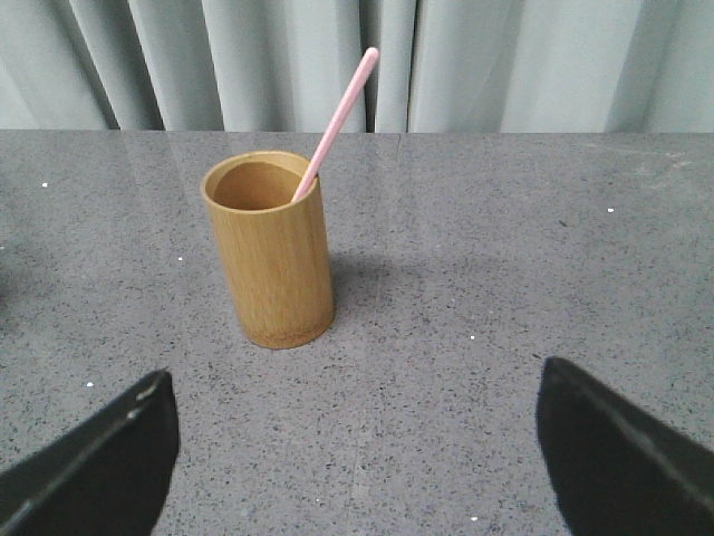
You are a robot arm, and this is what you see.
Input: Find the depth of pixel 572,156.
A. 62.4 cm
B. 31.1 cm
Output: A
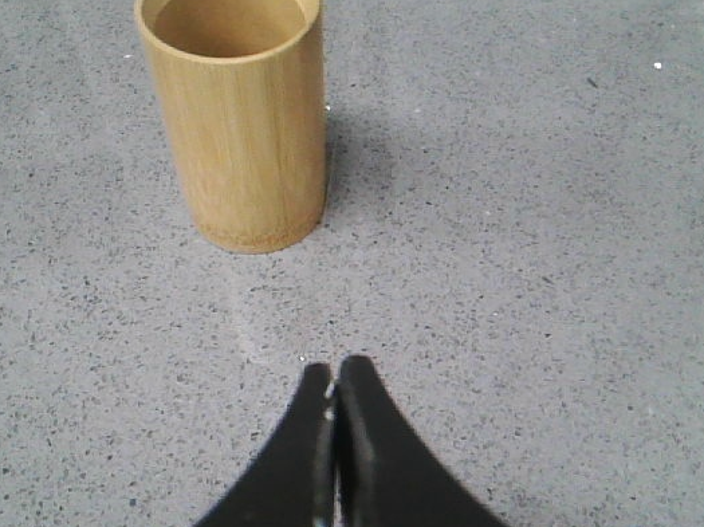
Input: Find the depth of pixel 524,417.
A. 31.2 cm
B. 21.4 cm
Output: A
